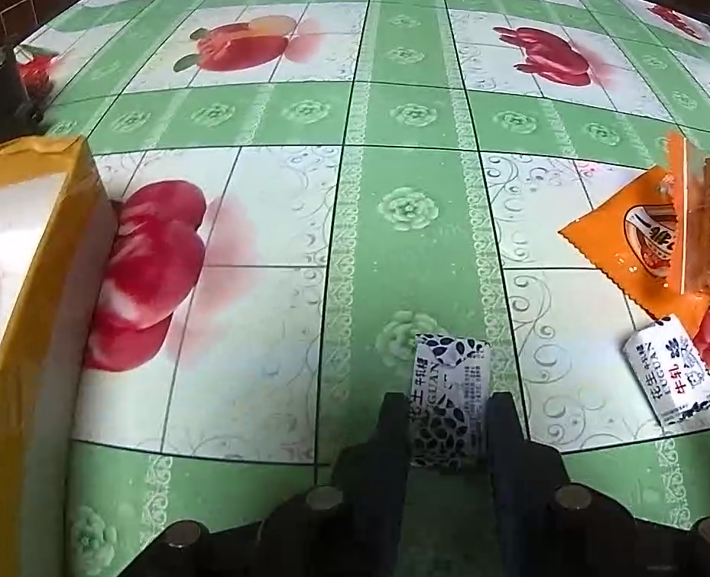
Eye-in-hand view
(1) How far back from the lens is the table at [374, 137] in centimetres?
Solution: 21 centimetres
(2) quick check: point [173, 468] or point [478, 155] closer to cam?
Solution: point [173, 468]
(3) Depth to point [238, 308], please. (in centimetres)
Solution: 15 centimetres
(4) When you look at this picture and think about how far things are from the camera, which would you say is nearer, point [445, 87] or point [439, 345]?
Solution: point [439, 345]
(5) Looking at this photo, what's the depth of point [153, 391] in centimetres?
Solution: 14 centimetres
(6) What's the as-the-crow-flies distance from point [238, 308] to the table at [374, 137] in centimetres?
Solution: 10 centimetres
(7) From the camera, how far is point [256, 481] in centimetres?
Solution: 12 centimetres
